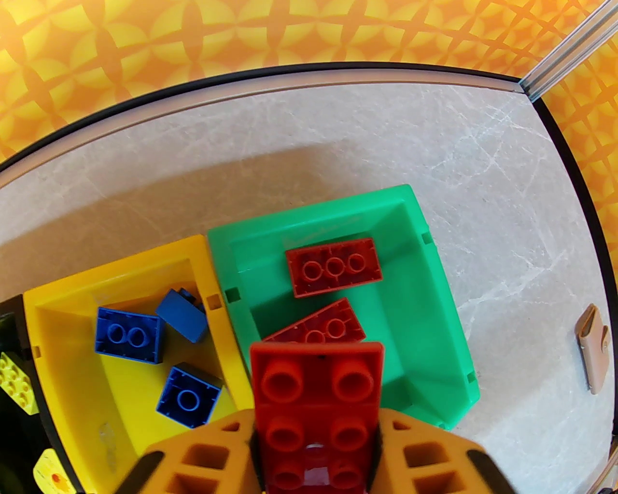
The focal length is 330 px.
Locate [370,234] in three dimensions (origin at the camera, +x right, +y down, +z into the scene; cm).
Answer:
(4.5, -1.7, 22.8)

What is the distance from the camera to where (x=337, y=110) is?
28.0 centimetres

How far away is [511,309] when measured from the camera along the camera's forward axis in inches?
10.67

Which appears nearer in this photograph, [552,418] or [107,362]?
[107,362]

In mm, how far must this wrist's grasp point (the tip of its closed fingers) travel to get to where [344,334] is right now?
120

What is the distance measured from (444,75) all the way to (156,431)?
487mm

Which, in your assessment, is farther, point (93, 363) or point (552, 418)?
point (552, 418)

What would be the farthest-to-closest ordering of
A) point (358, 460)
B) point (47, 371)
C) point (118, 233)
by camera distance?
point (118, 233) > point (47, 371) > point (358, 460)

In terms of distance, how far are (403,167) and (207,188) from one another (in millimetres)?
172

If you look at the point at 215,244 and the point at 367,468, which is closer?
the point at 367,468

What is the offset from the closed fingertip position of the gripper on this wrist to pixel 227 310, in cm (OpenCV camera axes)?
(-3.3, -2.1, 5.8)

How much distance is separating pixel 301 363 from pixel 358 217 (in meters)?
0.12

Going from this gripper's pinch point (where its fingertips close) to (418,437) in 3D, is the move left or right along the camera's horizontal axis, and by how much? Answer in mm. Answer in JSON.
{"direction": "right", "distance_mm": 34}

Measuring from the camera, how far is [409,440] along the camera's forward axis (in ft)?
0.22

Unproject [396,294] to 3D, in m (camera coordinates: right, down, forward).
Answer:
(0.062, 0.025, 0.219)

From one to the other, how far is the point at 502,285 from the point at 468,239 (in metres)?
0.06

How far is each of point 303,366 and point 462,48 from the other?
432 millimetres

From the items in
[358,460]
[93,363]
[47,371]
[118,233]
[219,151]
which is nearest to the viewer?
[358,460]

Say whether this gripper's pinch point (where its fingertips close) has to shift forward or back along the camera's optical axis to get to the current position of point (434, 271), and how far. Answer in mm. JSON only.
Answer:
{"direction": "forward", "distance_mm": 83}

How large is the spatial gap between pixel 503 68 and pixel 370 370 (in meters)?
0.53

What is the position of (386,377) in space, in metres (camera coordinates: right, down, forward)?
(0.060, 0.091, 0.231)

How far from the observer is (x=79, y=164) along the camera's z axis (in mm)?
223

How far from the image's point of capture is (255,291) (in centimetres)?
22.5

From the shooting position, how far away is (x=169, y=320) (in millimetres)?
182

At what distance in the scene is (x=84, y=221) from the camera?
216 mm

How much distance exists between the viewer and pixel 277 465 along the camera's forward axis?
75mm

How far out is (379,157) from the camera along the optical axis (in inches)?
10.86
